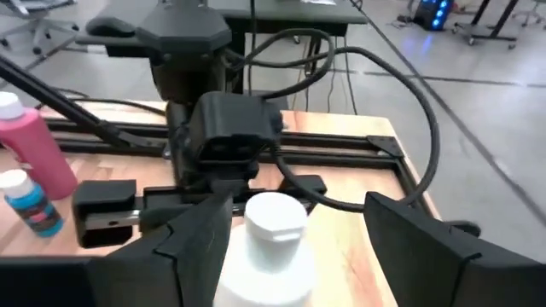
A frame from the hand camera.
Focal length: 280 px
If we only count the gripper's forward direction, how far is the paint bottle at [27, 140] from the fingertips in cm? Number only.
23.4
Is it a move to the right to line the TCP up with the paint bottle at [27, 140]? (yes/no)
No.
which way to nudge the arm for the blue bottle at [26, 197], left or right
left
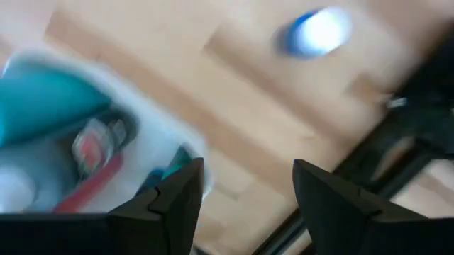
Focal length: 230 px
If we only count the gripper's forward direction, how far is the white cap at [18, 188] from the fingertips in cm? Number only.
1.7
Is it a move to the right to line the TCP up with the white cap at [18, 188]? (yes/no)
No.
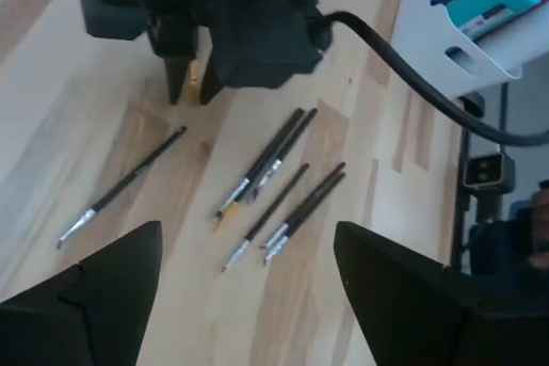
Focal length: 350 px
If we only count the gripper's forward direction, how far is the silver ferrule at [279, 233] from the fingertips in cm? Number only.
18.2
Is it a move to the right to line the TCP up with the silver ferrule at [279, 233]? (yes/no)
Yes.
